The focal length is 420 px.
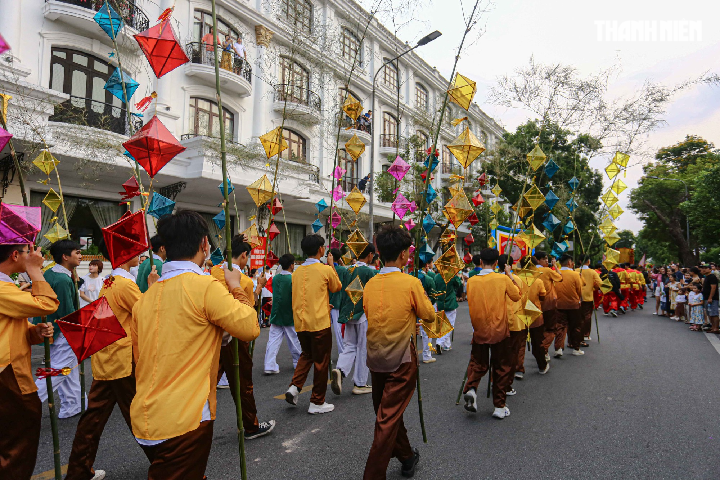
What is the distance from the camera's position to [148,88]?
12.7 m

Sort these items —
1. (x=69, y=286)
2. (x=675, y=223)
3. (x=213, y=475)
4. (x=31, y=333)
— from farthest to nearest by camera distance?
(x=675, y=223) → (x=69, y=286) → (x=213, y=475) → (x=31, y=333)

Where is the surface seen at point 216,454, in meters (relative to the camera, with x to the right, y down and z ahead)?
(-1.21, 1.81, 3.52)

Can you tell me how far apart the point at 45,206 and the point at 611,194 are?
46.0 feet

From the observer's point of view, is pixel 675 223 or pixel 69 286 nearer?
pixel 69 286

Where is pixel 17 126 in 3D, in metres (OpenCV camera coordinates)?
(-7.10, -2.34, 8.68)

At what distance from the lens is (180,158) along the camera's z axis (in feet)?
40.8

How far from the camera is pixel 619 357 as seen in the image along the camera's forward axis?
7.56m

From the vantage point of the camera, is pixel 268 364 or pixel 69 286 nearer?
pixel 69 286

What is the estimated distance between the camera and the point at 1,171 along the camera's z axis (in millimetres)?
10086

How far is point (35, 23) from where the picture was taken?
11.0m

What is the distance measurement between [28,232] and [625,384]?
267 inches

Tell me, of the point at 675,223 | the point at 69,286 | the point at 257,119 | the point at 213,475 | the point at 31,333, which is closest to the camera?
the point at 31,333

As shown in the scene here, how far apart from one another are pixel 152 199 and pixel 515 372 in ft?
15.9

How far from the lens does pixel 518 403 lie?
5051mm

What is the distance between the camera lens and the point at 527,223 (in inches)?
287

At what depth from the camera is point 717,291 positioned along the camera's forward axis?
10.9 meters

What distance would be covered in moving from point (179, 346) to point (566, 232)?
1028 cm

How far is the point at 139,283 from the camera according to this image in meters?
4.48

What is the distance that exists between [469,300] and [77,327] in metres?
3.80

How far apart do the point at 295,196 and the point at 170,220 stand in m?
13.2

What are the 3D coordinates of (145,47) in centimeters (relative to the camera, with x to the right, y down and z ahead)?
(-144, -130, 281)

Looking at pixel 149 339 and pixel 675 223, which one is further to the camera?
pixel 675 223
